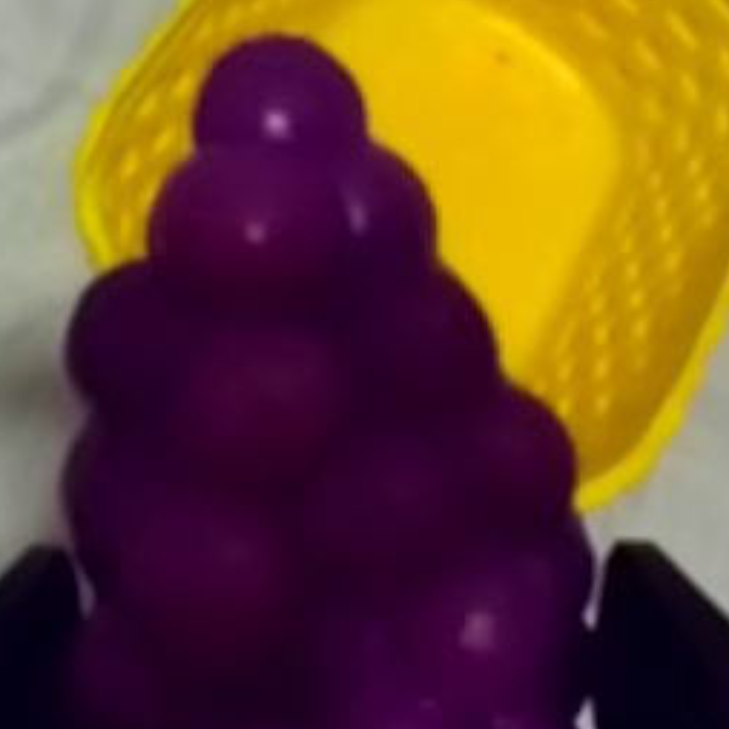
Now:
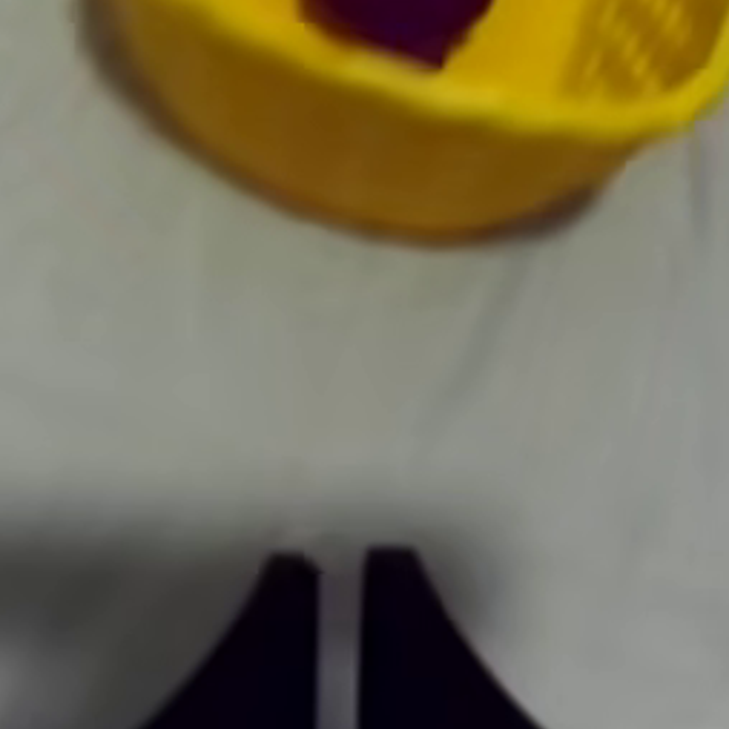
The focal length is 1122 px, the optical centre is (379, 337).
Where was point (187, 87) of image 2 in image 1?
hidden
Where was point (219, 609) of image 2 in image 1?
out of view
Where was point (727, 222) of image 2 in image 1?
[676, 485]
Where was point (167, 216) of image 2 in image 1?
hidden
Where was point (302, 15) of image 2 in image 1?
hidden
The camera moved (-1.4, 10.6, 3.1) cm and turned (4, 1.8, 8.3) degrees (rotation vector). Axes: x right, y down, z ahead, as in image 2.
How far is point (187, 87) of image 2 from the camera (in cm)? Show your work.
Same point in image 1: hidden, so can't triangulate
Estimated depth ≈ 28.7 cm
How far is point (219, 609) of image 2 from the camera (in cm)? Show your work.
Same point in image 1: out of view, so can't triangulate
Estimated depth ≈ 29.5 cm
